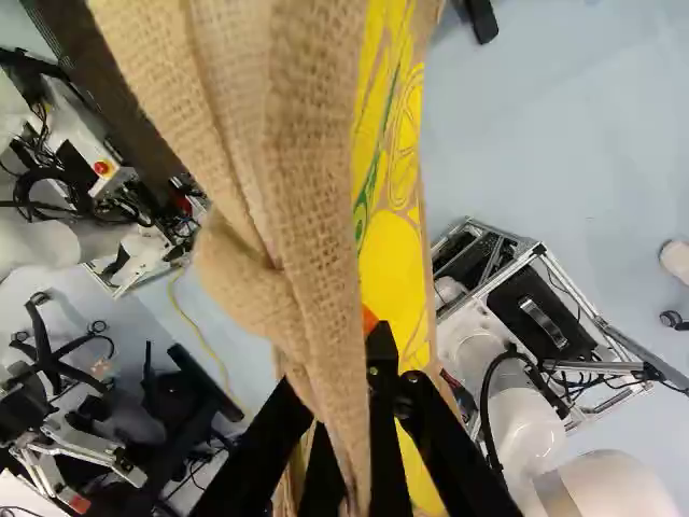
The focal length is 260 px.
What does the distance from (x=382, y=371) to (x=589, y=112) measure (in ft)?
4.425

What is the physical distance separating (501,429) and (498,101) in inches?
42.66

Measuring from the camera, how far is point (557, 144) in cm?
98.2

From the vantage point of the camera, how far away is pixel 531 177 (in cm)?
102.4

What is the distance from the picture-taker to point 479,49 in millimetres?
906

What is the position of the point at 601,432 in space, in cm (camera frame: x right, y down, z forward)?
(128.4, 85.3, 129.5)

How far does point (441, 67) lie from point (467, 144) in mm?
291

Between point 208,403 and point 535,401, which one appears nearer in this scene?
point 535,401

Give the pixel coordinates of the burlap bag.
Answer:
(313,206)

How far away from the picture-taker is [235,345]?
139.3 cm

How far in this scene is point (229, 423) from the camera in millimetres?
1555

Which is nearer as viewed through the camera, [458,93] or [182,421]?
[458,93]

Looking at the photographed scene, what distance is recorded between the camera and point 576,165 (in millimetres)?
998

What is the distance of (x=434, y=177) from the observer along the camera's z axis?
3.443 ft

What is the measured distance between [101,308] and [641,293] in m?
2.692

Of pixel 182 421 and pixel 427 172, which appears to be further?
pixel 182 421

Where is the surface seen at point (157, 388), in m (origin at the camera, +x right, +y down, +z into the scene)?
(-1.064, 0.643, 1.363)

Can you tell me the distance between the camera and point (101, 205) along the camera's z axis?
0.698m
